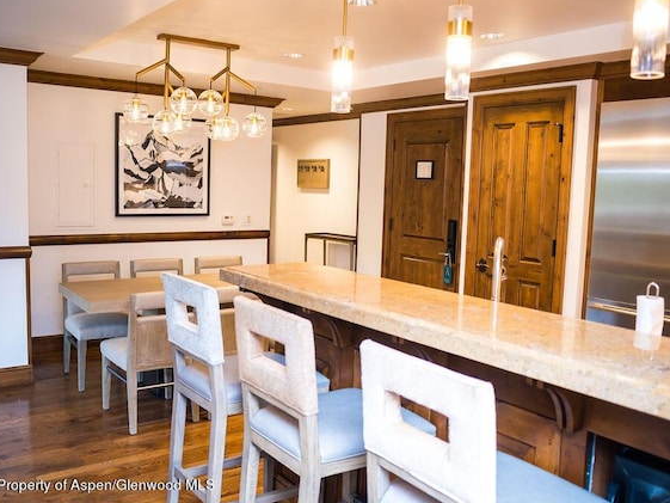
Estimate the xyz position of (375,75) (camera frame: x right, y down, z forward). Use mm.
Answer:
(343, -1484, 5459)

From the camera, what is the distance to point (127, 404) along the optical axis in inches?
169

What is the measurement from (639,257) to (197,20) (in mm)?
3168

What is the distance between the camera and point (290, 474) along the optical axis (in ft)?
9.88

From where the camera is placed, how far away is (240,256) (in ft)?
20.0

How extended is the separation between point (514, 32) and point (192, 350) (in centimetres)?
305

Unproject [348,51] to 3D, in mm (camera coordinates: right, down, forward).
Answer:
(50, -760, 2459)

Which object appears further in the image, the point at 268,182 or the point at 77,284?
the point at 268,182

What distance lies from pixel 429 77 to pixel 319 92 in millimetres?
1228

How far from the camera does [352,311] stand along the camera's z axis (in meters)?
2.10

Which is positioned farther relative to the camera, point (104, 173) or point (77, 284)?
point (104, 173)

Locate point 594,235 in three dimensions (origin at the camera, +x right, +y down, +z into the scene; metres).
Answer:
(1.76, -0.11, 4.41)

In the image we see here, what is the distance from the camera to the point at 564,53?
423 cm

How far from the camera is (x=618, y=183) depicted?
422 centimetres

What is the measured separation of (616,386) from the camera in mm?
1411

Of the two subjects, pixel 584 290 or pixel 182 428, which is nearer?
pixel 182 428

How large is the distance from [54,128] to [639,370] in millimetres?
5120

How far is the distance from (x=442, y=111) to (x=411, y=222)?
1.10 m

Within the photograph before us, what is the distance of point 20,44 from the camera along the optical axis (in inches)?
167

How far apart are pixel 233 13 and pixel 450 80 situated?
7.04 ft

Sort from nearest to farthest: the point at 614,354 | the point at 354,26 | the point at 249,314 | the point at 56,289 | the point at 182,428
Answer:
the point at 614,354 < the point at 249,314 < the point at 182,428 < the point at 354,26 < the point at 56,289

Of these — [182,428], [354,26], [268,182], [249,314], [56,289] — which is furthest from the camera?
[268,182]

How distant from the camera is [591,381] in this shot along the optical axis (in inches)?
57.3
